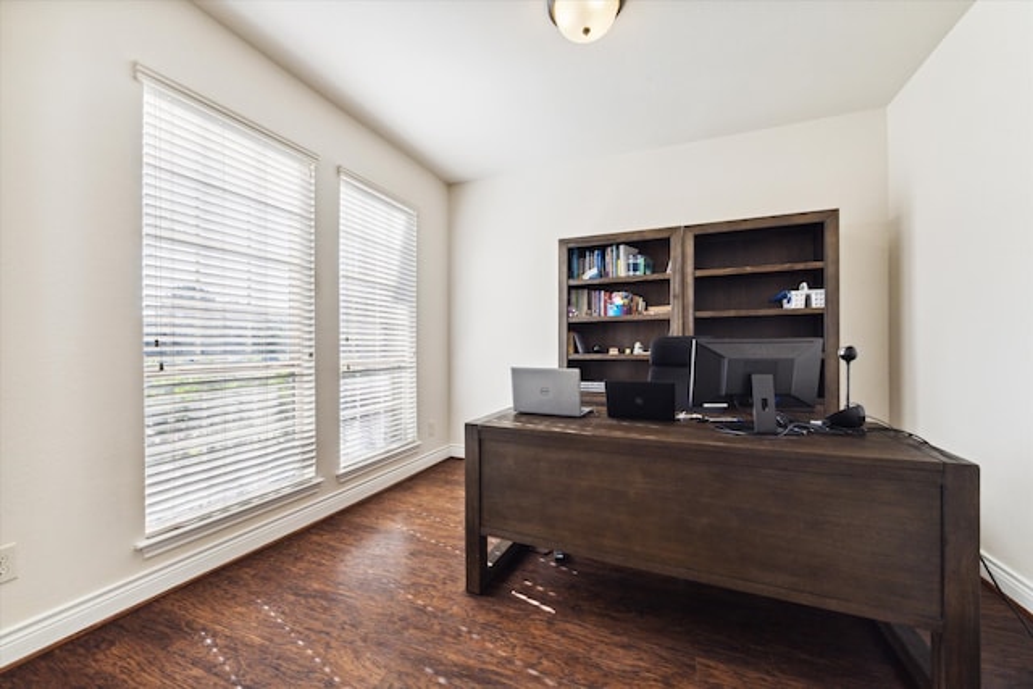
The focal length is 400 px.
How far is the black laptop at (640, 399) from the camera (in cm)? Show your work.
Edges: (605, 400), (675, 402)
Physical size: about 31.7 cm
Apparent size = sqrt((675 - 605)^2 + (402 - 400)^2) = 70 px
Distance = focal length * physical size / apparent size = 400 * 31.7 / 70 = 181.1 cm
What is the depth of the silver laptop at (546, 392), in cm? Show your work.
Edges: (513, 407), (591, 409)
Physical size: about 37.7 cm
Apparent size = sqrt((591 - 513)^2 + (409 - 407)^2) = 78 px
Distance = focal length * physical size / apparent size = 400 * 37.7 / 78 = 193.3 cm
